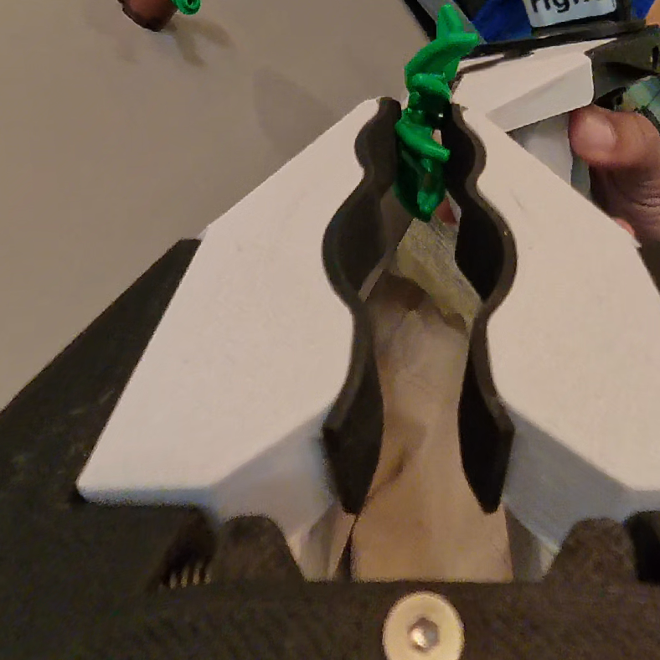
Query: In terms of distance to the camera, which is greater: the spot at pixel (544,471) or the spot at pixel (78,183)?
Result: the spot at pixel (78,183)
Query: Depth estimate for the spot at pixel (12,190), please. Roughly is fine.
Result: 6 inches
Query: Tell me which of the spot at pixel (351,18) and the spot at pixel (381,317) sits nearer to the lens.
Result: the spot at pixel (381,317)
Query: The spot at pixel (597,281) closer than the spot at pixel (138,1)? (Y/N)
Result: Y
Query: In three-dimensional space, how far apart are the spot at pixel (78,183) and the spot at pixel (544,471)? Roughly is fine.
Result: 5 inches
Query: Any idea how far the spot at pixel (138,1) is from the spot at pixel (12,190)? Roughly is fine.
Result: 4 inches
